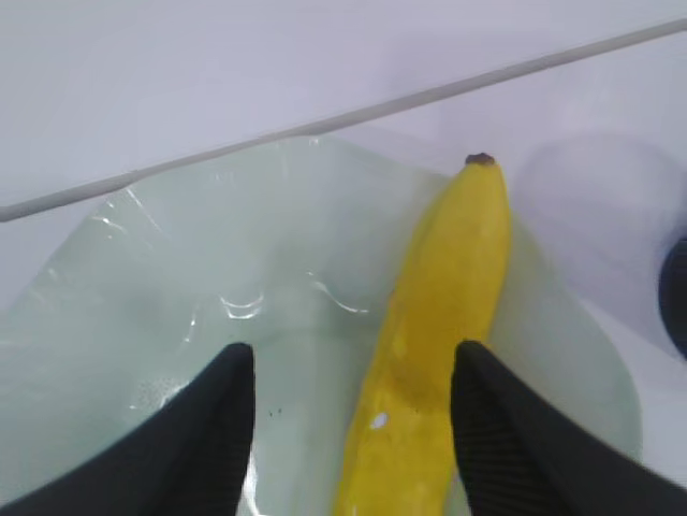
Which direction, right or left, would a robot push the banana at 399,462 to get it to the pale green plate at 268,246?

left

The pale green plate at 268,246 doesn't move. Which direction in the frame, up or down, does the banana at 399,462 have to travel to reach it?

up

